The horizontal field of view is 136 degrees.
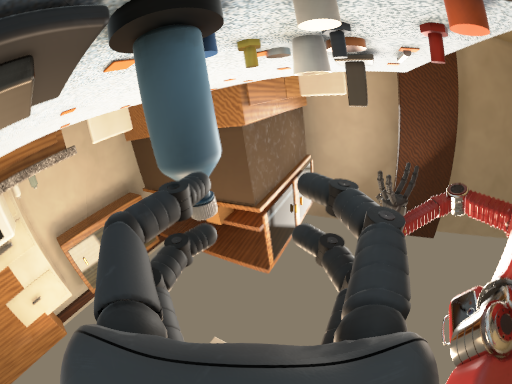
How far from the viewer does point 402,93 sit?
1695 mm

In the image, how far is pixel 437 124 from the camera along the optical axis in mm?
1616

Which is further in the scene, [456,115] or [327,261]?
[456,115]

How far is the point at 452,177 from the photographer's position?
196.0cm

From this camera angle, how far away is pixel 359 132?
7.963ft

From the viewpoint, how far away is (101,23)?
0.06 meters

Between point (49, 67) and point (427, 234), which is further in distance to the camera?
point (427, 234)

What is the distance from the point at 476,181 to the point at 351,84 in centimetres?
303.3

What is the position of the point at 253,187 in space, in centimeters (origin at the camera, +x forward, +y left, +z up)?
(159.5, 1.8, 3.3)

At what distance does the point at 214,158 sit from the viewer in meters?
0.16

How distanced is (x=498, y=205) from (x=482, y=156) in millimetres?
2445

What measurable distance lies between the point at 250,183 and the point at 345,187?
1.47m

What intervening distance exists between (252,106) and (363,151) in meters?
1.80

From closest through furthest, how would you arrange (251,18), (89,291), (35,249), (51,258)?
(251,18), (35,249), (51,258), (89,291)

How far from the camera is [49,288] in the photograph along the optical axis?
1274mm

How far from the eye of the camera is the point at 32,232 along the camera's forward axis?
125.9 cm

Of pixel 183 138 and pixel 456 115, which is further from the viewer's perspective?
pixel 456 115

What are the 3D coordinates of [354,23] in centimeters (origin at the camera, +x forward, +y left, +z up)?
(17.5, -11.2, 19.2)

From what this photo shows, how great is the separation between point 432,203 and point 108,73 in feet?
3.13

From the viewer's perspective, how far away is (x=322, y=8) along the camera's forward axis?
0.11 metres

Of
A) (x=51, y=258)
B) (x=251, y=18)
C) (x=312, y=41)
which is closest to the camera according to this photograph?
(x=251, y=18)

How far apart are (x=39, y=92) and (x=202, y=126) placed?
154mm

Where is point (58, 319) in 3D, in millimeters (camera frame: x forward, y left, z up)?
(1412, 2265, -1462)
